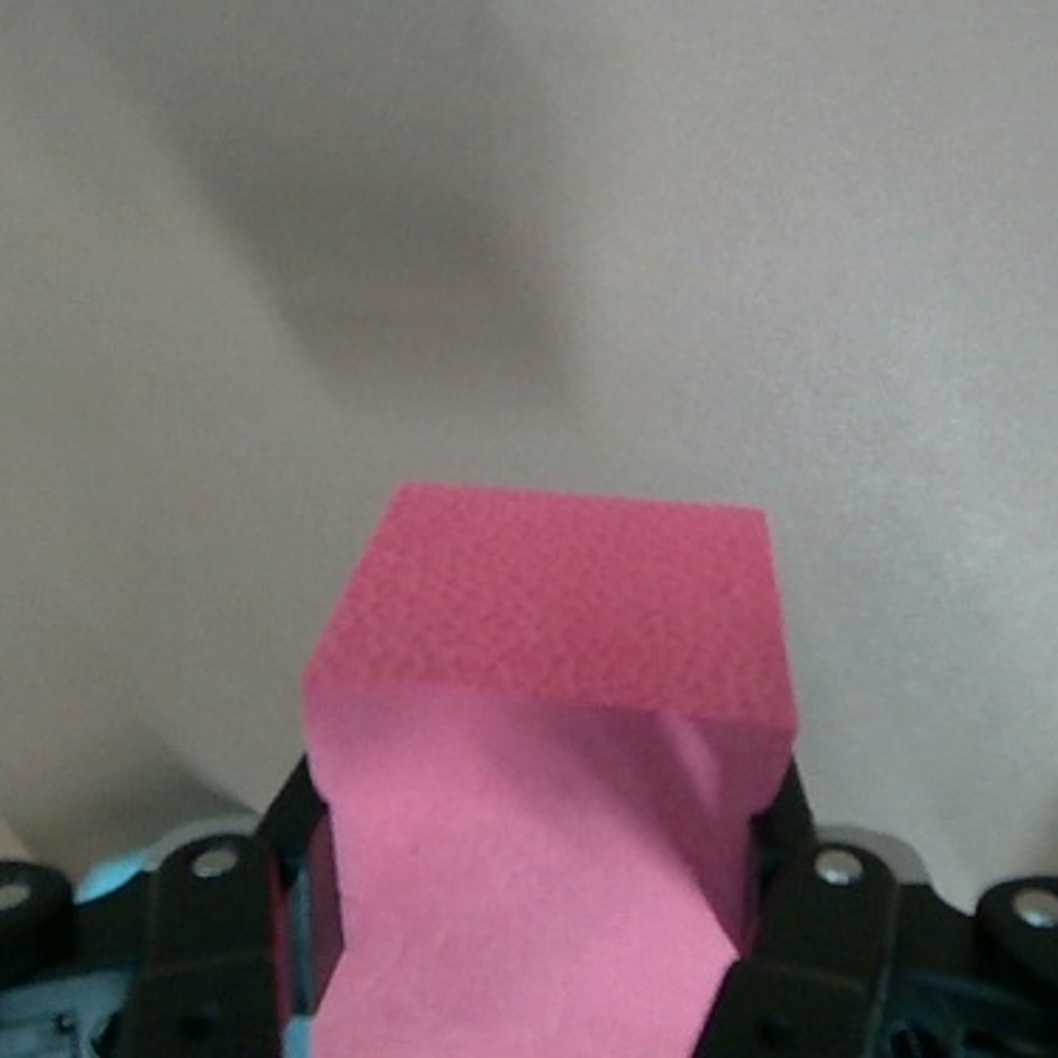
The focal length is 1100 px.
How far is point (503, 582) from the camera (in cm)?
14.6
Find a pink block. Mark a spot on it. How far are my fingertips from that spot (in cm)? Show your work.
Where the fingertips would meet: pixel (555, 805), depth ~ 16.4 cm
Pink block: pixel (548, 682), depth ~ 12.8 cm
Forward = object depth - fingertip depth = 12.8 - 16.4 = -3.6 cm
Right of the fingertips ~ 0.2 cm
Down from the fingertips ~ -2.8 cm
Total distance = sqrt(forward**2 + right**2 + down**2) = sqrt((-3.6)**2 + 0.2**2 + (-2.8)**2) = 4.6 cm
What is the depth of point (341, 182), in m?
0.27
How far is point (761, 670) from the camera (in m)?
0.14
